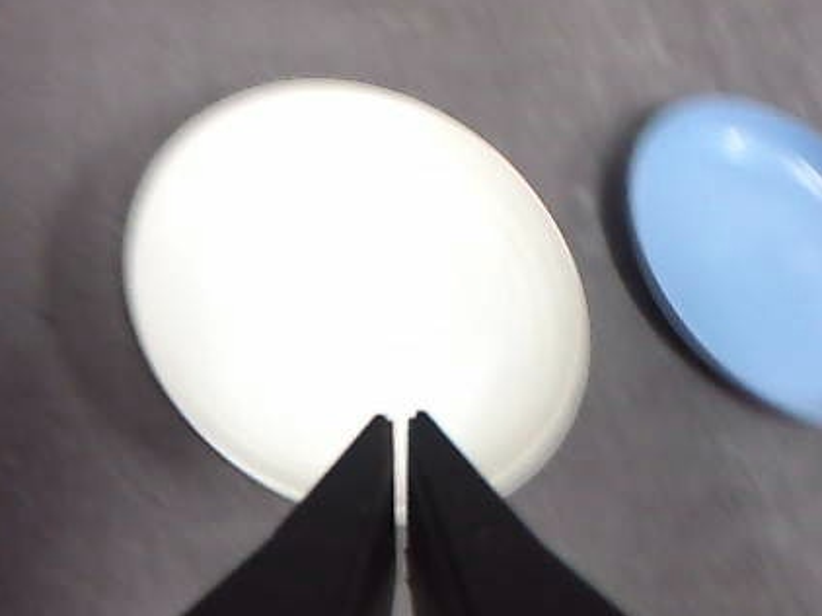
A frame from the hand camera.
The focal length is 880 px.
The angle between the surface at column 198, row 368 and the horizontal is 33°.
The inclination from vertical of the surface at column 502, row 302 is 66°.
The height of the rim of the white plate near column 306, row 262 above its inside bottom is 0.9 inches.
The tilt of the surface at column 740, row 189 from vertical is 89°.
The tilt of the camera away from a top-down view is 34°.
